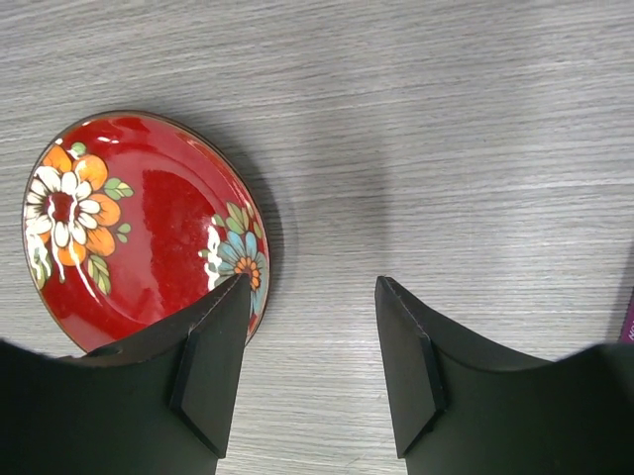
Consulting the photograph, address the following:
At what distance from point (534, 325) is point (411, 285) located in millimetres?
66

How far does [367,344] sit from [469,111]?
135 mm

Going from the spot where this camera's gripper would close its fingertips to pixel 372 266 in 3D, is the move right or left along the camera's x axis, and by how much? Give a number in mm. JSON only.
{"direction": "right", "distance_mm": 32}

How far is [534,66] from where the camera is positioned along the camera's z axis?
0.575 feet

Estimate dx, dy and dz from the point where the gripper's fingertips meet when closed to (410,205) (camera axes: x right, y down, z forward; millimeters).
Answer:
(50, -34, 50)

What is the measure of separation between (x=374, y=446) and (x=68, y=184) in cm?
23.5

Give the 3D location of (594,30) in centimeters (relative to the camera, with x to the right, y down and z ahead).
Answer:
(12.1, -9.0, 16.8)

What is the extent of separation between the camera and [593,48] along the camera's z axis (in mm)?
169

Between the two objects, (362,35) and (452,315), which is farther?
(452,315)

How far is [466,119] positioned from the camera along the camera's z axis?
0.186 m

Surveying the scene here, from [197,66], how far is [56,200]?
11.0cm

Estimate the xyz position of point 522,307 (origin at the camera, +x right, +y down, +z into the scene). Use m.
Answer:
(0.105, 0.036, 0.199)

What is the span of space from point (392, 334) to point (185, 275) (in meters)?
0.150

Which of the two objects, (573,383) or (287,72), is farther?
(287,72)

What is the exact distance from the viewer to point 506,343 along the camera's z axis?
0.672 feet

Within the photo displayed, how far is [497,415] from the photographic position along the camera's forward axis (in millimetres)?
53

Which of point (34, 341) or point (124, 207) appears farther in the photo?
point (34, 341)

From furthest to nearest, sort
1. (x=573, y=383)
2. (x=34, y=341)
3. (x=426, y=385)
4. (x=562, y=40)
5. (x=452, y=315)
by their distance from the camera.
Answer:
(x=34, y=341) → (x=452, y=315) → (x=562, y=40) → (x=426, y=385) → (x=573, y=383)

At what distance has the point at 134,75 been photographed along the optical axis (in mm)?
216

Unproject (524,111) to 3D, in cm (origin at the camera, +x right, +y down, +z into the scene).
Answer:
(9.6, -5.9, 18.0)

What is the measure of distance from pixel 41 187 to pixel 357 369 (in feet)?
0.681

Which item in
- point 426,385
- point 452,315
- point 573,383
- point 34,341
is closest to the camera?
point 573,383

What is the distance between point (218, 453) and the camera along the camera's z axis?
10.4 cm

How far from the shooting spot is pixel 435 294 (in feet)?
0.679

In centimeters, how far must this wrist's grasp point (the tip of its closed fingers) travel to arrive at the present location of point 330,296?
7.3

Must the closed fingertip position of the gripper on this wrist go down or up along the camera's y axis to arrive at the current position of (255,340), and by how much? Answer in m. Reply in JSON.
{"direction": "down", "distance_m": 0.045}

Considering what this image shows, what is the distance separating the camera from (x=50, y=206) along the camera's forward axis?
220 millimetres
